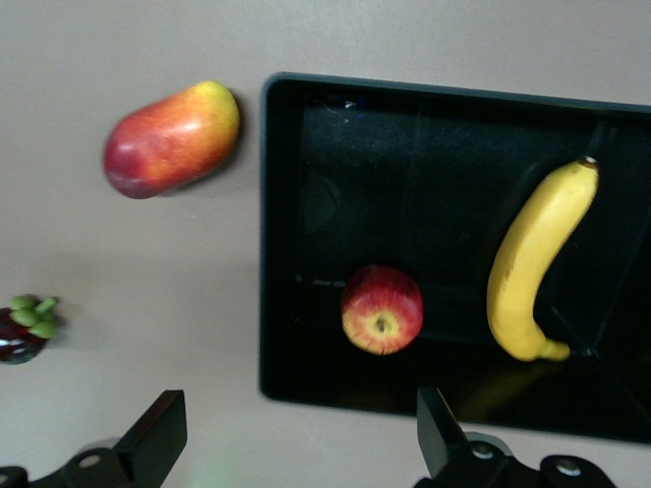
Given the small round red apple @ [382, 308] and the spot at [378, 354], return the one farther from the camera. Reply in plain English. The spot at [378, 354], I'd say.
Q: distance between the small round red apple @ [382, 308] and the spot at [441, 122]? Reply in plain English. Estimated: 154 millimeters.
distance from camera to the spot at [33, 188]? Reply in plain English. 363 millimeters, roughly.
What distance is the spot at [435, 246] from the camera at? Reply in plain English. The depth is 352 millimeters.
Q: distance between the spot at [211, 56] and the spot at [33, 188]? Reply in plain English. It comes to 213 millimeters.
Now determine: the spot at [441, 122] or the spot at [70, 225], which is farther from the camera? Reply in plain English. The spot at [70, 225] sits farther back.
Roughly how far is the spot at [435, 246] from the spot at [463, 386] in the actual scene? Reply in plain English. 123 millimeters or so.
